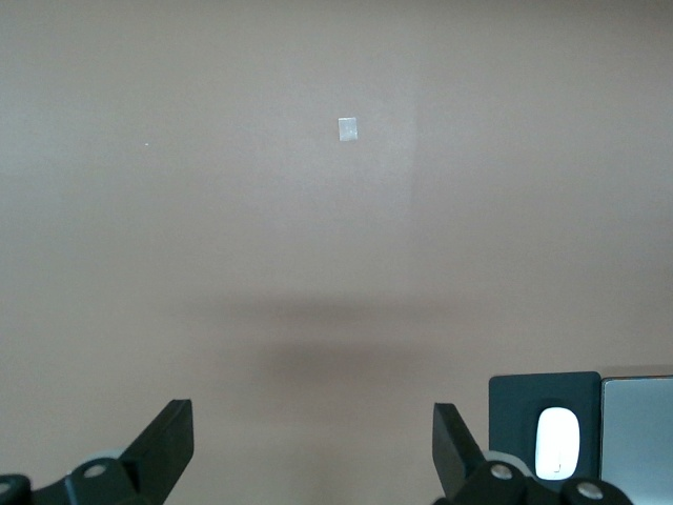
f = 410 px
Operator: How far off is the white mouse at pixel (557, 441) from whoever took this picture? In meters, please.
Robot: Looks like 0.583 m.
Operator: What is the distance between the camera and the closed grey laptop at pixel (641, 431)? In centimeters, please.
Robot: The camera is 58.3 cm from the closed grey laptop at pixel (641, 431).
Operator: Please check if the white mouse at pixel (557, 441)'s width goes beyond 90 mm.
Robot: Nope
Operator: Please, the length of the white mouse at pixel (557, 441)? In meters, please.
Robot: About 0.109 m.
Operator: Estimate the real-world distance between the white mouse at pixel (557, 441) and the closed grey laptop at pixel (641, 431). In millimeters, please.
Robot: It's about 122 mm.
